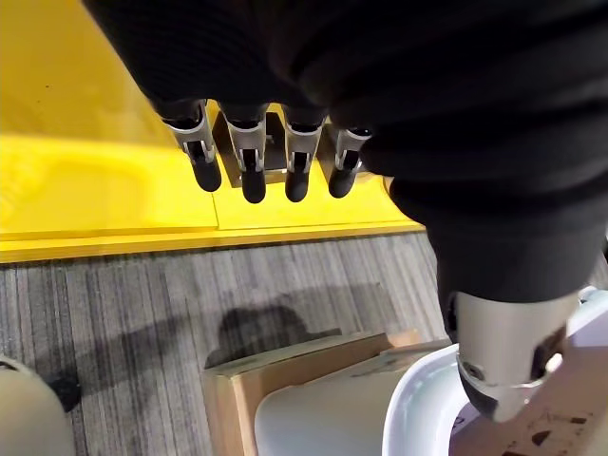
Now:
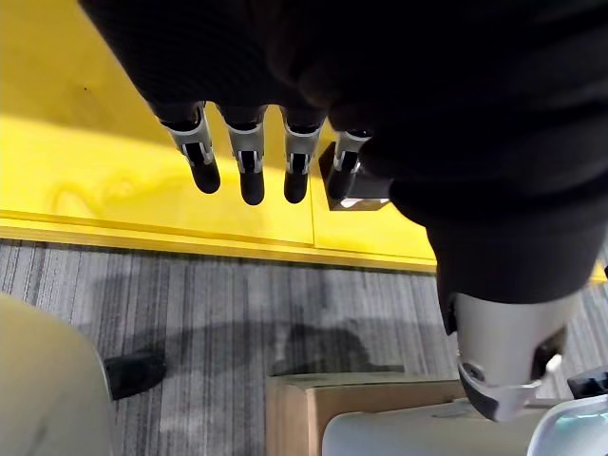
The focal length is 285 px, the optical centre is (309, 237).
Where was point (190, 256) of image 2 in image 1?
[89, 260]
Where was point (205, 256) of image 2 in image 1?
[108, 257]
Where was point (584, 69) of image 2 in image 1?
on the gripper
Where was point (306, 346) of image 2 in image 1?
[241, 330]
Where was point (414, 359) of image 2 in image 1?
[349, 320]
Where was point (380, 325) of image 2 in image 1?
[313, 294]
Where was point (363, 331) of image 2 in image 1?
[297, 303]
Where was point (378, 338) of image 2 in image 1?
[314, 307]
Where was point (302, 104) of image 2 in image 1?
on the gripper
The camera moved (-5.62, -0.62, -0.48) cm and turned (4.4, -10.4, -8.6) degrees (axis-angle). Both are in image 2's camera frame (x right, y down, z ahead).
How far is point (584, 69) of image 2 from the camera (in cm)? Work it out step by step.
Same point in image 1: it moves with the camera, so can't triangulate
Estimated depth: about 3.9 cm
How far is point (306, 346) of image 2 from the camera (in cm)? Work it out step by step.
Same point in image 1: (241, 330)
Lens distortion: small
With the camera's turn undone = (241, 330) rotated by (-4.4, 10.4, 8.6) degrees = (278, 344)
Shift in x = 278 - 306 = -28 px
Pixels from centre = 278 - 309 = -31 px
Depth = (focal length * move right - pixels from centre * move ahead) / shift = (285 * (-5.62) - (-31) * (-0.48)) / (-28) = (-1601.7 - 14.88) / (-28) = -1616.58 / (-28) = 57.7 cm
